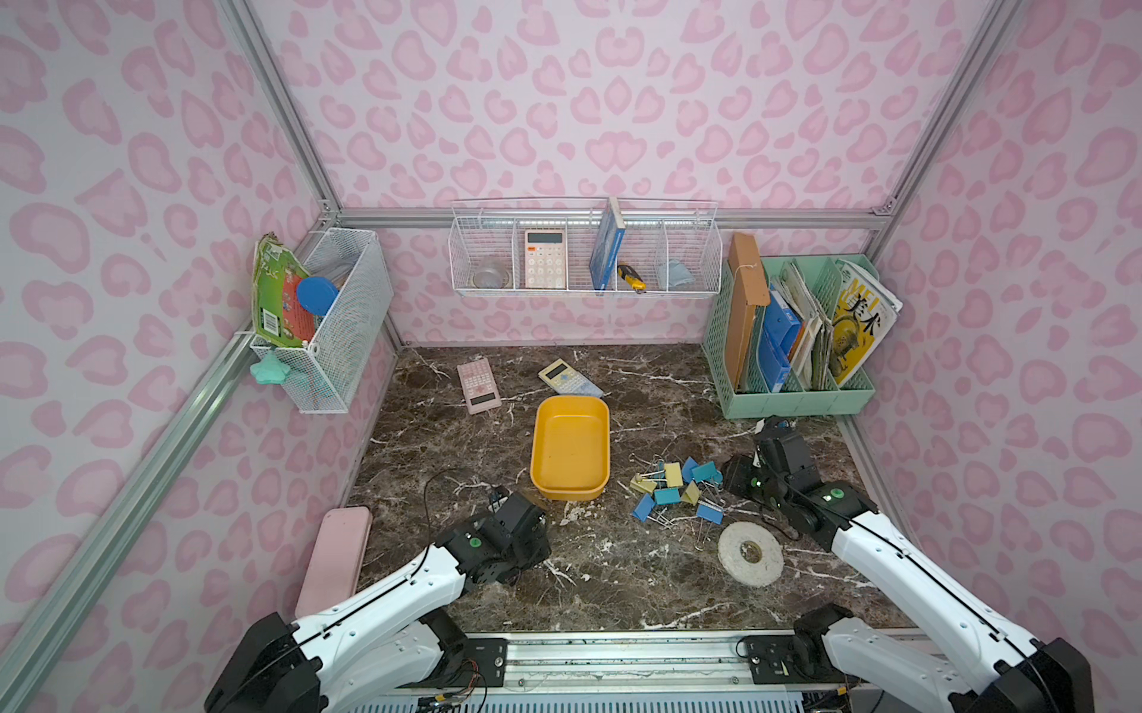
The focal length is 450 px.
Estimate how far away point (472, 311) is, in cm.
119.4
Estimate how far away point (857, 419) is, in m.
1.116
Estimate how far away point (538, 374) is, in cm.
115.8
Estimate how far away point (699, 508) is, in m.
0.912
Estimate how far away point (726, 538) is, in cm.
87.9
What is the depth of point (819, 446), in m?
1.022
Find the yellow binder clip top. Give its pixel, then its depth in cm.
(674, 473), 94.6 cm
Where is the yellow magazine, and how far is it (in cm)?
(866, 309), 98.9 cm
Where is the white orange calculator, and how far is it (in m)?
(545, 262), 0.963 m
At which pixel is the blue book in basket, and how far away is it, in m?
(608, 244), 0.891 m
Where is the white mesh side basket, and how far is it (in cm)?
(357, 262), 83.7 cm
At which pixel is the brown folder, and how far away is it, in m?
(747, 289), 0.855 m
